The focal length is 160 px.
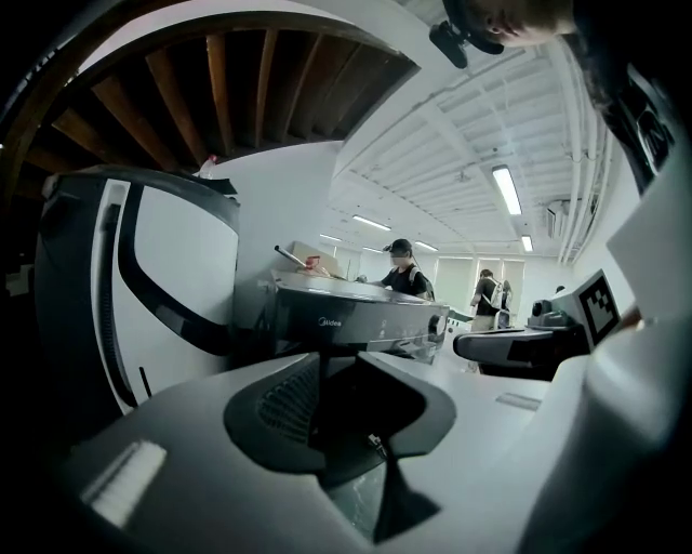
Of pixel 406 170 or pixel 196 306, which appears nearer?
pixel 196 306

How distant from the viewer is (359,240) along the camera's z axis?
206.69 inches

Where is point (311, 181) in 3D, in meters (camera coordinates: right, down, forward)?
(-0.354, -1.081, 1.713)

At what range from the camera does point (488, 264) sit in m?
4.468

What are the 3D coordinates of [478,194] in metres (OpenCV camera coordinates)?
(2.462, -1.469, 2.282)

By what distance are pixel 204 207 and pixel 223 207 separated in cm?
6.4

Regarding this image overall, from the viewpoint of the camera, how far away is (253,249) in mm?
1536

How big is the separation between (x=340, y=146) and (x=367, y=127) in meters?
0.522

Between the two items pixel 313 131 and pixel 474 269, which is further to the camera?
pixel 474 269

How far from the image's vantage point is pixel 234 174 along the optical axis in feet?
4.196

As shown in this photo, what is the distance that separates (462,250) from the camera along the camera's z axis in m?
4.815

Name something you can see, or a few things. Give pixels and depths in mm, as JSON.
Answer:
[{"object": "panel", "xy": [356, 319], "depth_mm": 333}]

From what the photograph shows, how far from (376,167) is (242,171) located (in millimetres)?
2055

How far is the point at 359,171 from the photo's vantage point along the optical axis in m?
2.621

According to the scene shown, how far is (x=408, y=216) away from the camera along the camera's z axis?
155.08 inches

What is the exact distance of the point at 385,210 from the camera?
12.744ft

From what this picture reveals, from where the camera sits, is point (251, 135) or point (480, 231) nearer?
point (251, 135)

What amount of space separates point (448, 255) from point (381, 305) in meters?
6.145
